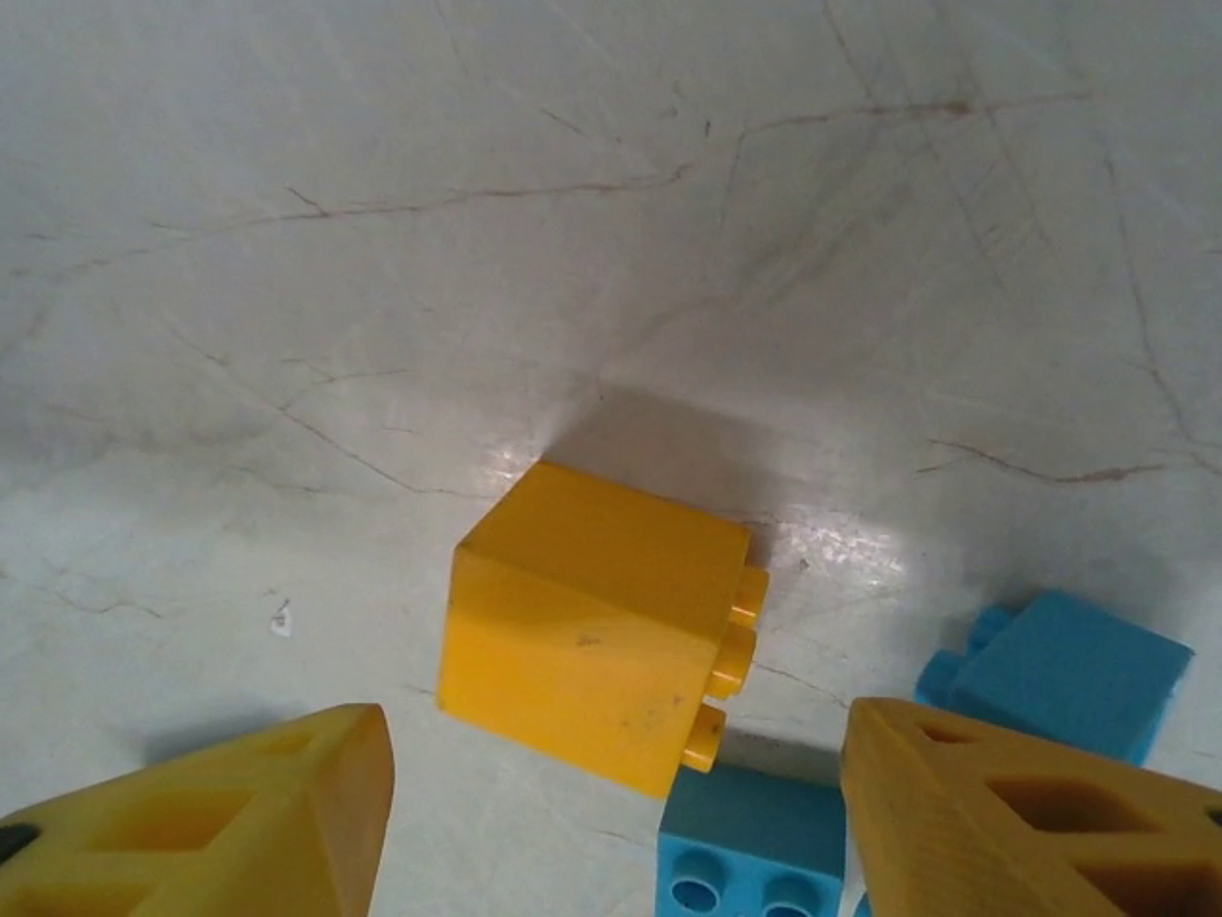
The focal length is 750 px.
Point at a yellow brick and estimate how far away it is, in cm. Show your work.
Position in the image: (594, 619)
Edge pixels: (451, 572), (743, 678)
Span in the image = √((743 - 451)² + (678 - 572)²) = 311 px
Physical span ≈ 4.3 cm
Depth = focal length · physical span / span in the image = 750 · 4.3 / 311 = 10.4 cm
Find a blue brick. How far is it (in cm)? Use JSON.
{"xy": [755, 849], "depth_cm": 12.8}
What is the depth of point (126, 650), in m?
0.19
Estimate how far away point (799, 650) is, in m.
0.13
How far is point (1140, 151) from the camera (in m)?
0.09
